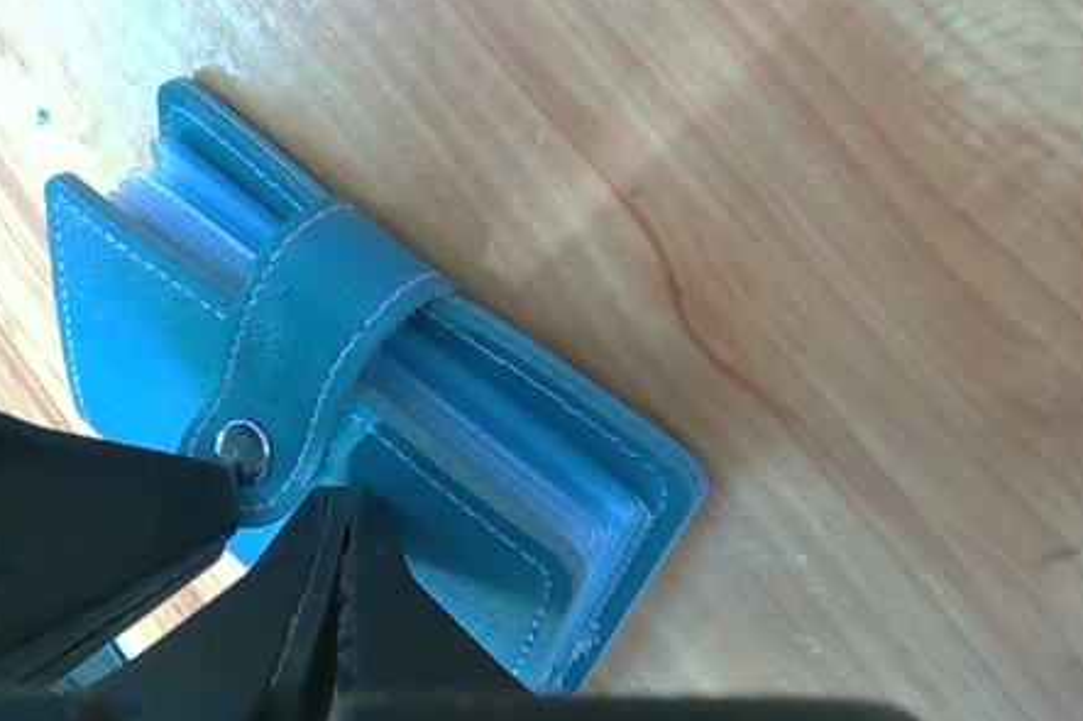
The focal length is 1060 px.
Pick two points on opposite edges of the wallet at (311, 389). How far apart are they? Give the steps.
Physical span ≈ 10.9 cm
Opposite edges: (47, 192), (621, 620)
Span in the image = sqrt((621 - 47)^2 + (620 - 192)^2) = 716 px
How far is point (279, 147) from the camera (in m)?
0.160
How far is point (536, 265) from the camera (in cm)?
13.5
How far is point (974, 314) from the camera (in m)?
0.099
